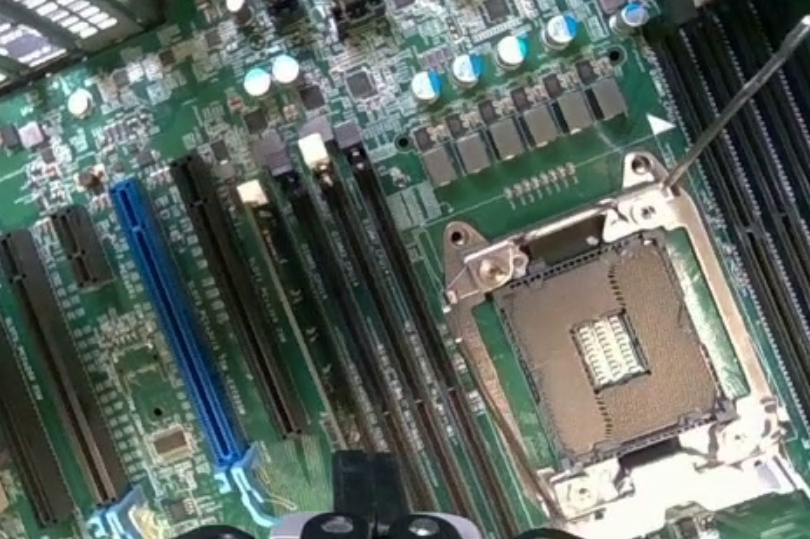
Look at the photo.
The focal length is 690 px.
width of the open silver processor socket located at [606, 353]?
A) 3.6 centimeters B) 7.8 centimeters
B

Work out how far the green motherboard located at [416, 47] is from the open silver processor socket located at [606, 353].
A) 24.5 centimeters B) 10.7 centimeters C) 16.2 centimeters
B

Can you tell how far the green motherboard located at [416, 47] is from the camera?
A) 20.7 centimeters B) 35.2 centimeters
A

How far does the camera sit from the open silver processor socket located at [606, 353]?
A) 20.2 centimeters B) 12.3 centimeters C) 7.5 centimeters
A

